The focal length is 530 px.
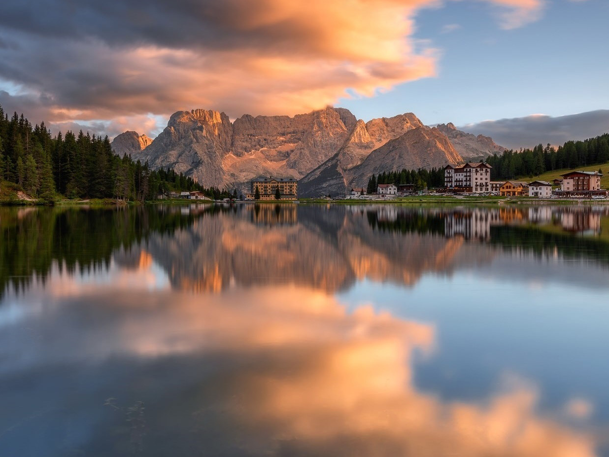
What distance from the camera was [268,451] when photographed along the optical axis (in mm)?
8047

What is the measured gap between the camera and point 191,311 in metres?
17.4

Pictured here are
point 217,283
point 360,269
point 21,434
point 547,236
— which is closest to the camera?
point 21,434

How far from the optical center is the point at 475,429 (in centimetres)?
904

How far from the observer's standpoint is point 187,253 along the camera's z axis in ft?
114

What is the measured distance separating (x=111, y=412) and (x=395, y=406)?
511 centimetres

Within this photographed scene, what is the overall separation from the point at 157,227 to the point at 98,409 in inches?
2062

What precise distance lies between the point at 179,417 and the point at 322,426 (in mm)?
2472

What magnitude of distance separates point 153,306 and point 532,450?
514 inches

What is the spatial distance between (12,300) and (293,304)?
32.6ft

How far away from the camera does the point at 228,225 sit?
223ft

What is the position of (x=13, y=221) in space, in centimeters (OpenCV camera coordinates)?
(-3373, -77, 5920)

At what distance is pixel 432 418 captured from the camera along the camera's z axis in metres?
9.40

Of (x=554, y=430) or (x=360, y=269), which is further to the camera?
(x=360, y=269)

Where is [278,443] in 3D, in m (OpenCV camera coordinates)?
(-0.42, 3.36, 8.30)

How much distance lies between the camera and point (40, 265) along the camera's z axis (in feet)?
87.7

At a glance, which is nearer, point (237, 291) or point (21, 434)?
point (21, 434)

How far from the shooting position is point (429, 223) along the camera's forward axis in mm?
72187

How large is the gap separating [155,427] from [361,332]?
765 centimetres

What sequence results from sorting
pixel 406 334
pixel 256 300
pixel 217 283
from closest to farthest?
pixel 406 334 → pixel 256 300 → pixel 217 283

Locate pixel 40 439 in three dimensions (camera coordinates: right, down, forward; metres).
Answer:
(-4.18, 3.34, 8.19)

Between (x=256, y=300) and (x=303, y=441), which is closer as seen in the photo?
(x=303, y=441)

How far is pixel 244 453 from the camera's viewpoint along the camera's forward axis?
26.1 ft
